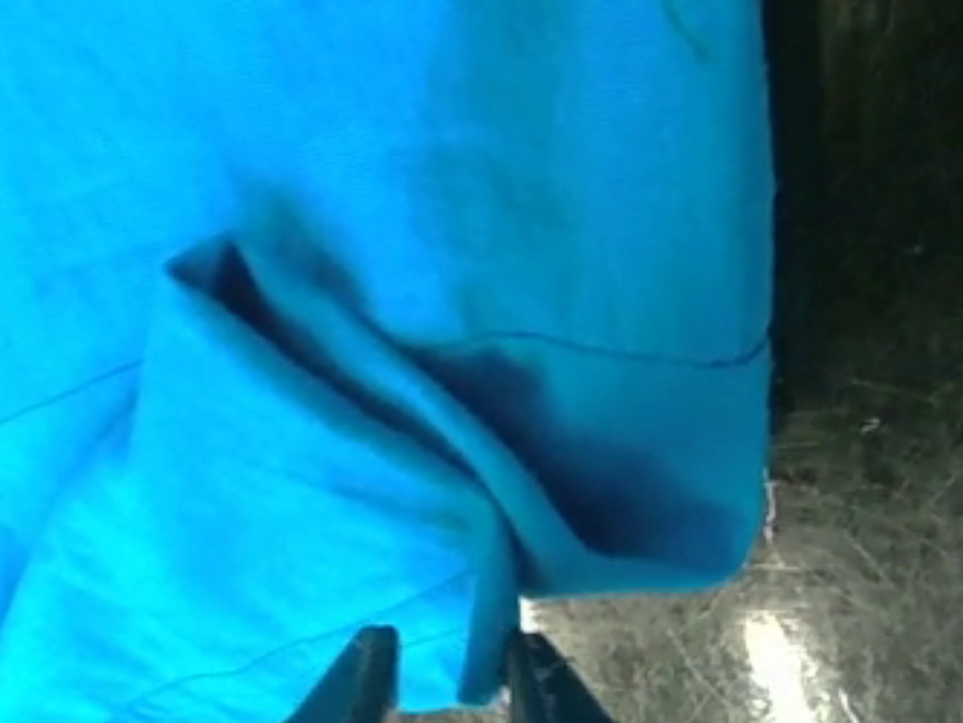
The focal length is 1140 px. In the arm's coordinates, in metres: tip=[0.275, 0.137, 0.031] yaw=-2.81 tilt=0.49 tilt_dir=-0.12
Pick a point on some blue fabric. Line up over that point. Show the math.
Blue fabric: at (134, 250)
Where the gripper would land: (457, 643)
Offset right in the picture ≈ -0.056 m
Offset up in the picture ≈ 0.040 m
Picture right, in the arm's axes = (cos(yaw), sin(yaw)) = (cos(-2.81), sin(-2.81)) = (-0.946, -0.326)
Picture up, in the arm's axes = (-sin(yaw), cos(yaw)) = (0.326, -0.946)
Move = offset right × picture right + offset up × picture up = -0.056 × (-0.946, -0.326) + 0.040 × (0.326, -0.946) = (0.066, -0.020) m
Goal = tip + move = (0.275, 0.137) + (0.066, -0.020) = (0.341, 0.117) m
Distance to move = √(0.066² + (-0.020)²) = 0.069 m
Lined up before the move (within 0.02 m)? 0.069 ≥ 0.02, so no
